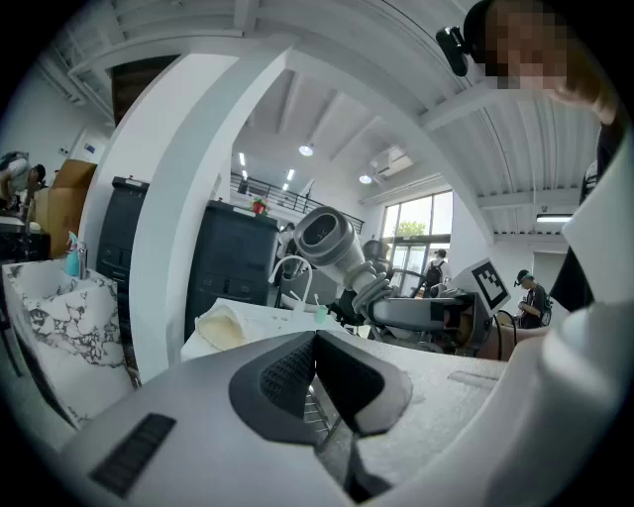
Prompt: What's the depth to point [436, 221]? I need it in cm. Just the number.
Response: 435.3

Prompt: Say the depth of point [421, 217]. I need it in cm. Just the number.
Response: 497.1

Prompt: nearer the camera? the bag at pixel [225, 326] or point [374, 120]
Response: bag at pixel [225, 326]

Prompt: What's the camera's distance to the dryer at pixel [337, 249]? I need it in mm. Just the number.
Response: 175

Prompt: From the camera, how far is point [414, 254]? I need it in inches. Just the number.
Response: 199.7

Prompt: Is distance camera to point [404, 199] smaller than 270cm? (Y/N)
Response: N.

